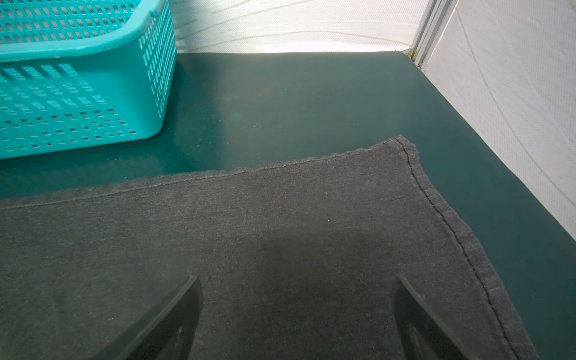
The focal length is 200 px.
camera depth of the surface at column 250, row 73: 32 cm.
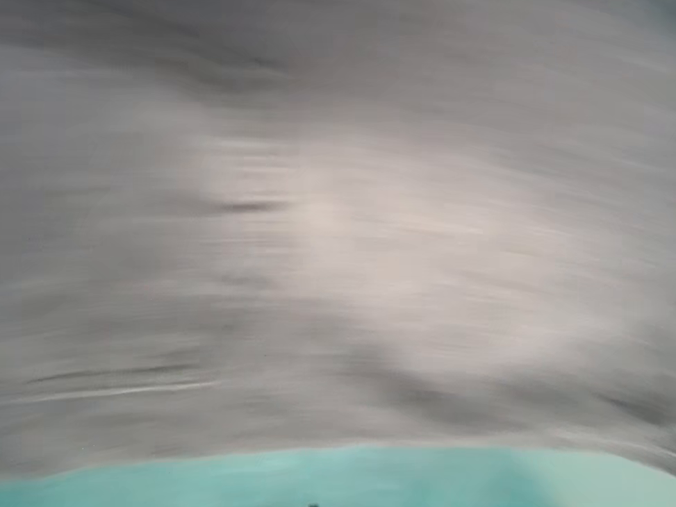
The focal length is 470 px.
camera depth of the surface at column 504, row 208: 17 cm.
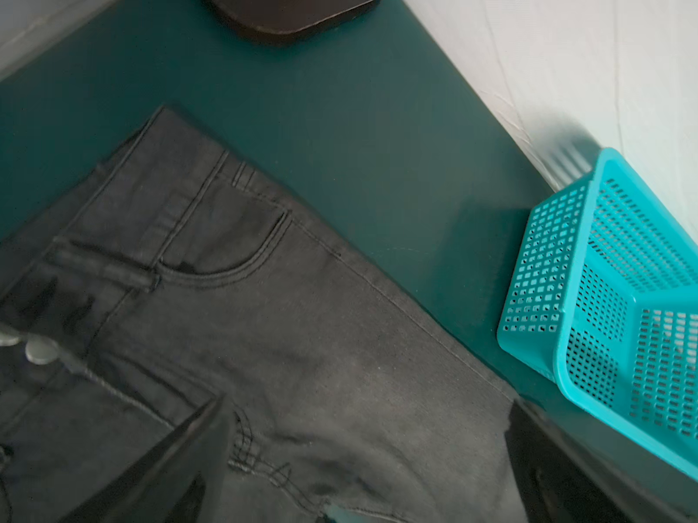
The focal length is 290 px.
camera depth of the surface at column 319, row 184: 29 cm.
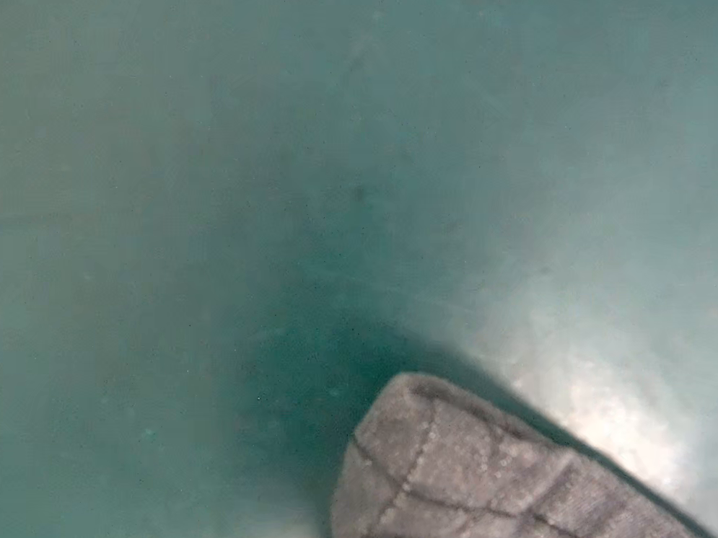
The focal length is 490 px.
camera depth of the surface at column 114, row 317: 8 cm.
